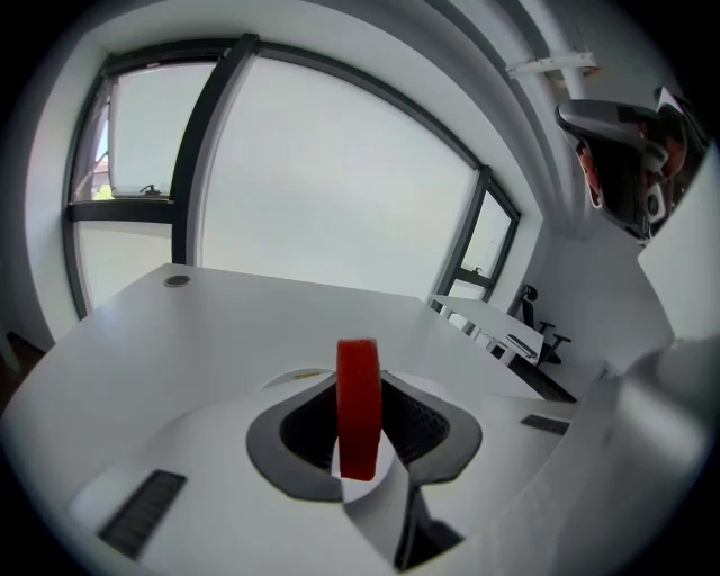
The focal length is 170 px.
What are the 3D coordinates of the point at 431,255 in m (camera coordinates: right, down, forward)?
(0.504, -0.244, 1.152)

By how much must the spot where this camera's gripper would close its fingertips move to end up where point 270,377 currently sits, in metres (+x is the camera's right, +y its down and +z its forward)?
(-0.137, 0.072, 0.101)

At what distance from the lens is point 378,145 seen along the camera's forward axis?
70.4 cm

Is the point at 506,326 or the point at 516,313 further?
the point at 516,313

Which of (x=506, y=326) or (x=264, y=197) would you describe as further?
(x=506, y=326)

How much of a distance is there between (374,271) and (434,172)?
73.5cm

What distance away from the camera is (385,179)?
0.797m

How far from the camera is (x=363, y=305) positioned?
20.18 inches

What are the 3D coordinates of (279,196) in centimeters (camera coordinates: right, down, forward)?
(-35.9, -41.4, 65.3)

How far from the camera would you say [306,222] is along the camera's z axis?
2.456 feet

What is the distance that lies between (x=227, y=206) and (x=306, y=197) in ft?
1.158

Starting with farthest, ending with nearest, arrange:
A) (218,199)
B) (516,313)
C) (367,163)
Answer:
(516,313) → (367,163) → (218,199)

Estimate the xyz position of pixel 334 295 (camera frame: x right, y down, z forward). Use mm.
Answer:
(-81, 17, 517)

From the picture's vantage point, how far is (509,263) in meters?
1.446

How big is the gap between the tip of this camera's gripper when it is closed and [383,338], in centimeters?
28.3

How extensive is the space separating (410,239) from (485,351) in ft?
2.549

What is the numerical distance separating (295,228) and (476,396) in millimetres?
874

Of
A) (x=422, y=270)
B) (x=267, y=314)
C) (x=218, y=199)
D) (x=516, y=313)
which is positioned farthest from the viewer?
(x=516, y=313)

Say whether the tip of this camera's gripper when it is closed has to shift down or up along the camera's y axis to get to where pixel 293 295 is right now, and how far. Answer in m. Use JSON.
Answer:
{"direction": "up", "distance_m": 0.039}

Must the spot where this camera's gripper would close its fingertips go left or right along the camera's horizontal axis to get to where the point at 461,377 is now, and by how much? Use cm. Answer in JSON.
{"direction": "right", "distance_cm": 21.2}

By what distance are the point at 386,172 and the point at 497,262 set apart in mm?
1557

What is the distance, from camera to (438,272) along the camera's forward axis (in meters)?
1.258

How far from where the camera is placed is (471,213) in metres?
1.053

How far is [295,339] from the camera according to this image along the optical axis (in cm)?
29.7

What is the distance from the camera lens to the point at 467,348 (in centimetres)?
43.1

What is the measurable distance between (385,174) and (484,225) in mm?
1013

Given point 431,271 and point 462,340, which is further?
point 431,271
